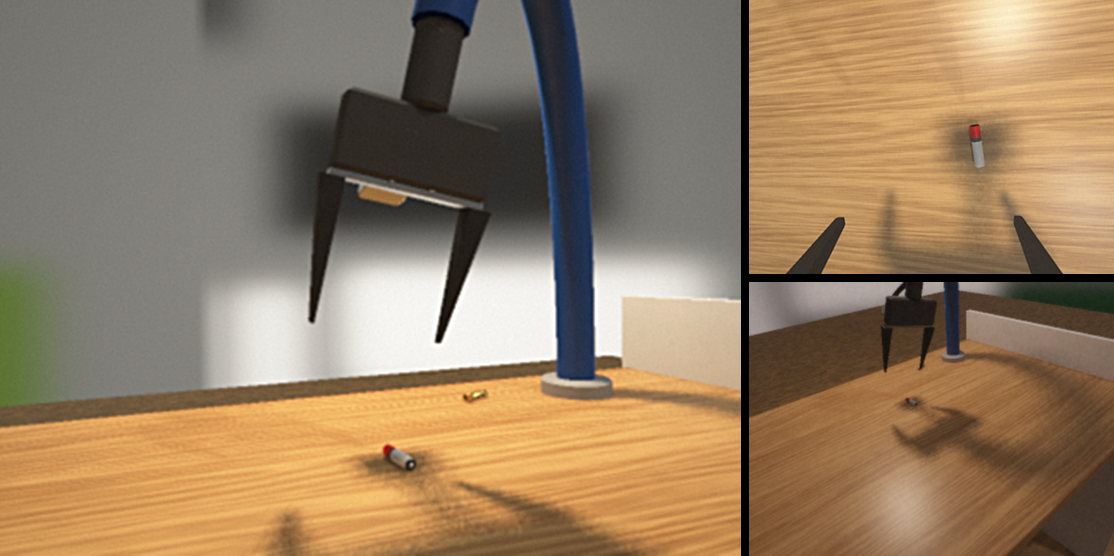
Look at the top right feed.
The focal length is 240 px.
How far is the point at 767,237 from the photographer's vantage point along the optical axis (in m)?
0.370

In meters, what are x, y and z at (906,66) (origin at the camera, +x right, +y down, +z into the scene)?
(-0.025, -0.073, 0.242)

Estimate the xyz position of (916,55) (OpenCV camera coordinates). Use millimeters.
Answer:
(-15, -83, 236)

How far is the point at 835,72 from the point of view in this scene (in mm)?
265

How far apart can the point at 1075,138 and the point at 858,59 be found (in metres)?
0.234

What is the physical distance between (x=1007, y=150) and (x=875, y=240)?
20.9cm

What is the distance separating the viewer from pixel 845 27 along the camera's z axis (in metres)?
0.247

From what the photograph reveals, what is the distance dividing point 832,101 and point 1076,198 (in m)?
0.284

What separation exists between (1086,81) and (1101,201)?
0.401 feet

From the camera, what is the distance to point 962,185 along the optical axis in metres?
0.265

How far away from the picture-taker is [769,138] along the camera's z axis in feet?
1.032

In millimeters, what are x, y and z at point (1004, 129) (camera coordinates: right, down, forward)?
(75, -8, 235)

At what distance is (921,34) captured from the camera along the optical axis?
22.9 centimetres

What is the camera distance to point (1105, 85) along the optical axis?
0.201m

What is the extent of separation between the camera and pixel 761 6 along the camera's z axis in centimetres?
26.4

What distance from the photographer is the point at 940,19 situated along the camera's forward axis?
220mm
